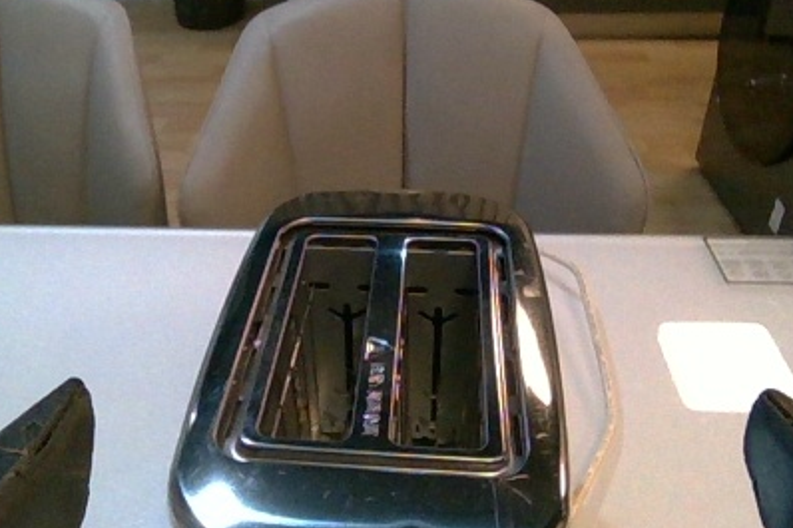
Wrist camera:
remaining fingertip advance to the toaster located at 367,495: 13 cm
